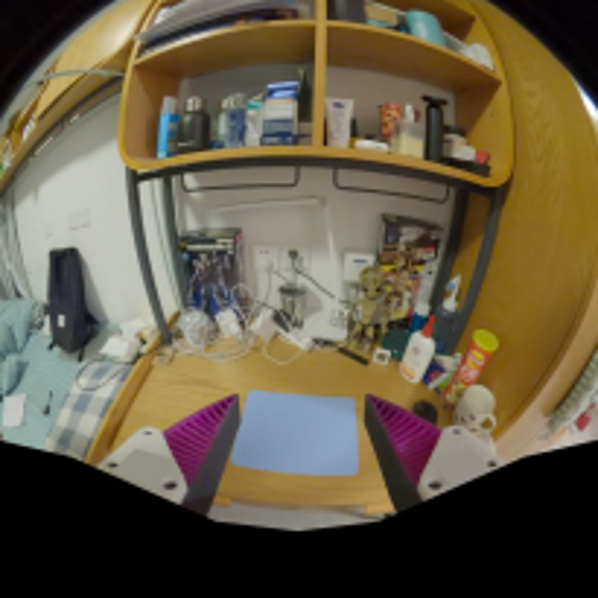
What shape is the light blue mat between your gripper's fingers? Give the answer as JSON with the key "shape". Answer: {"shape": "rectangle"}
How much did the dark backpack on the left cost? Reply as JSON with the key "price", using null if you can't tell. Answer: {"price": null}
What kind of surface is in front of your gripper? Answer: It is a wooden desk with shelves above it.
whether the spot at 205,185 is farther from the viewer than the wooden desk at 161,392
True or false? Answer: True.
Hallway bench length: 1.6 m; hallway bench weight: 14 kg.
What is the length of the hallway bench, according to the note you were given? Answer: 1.6 m
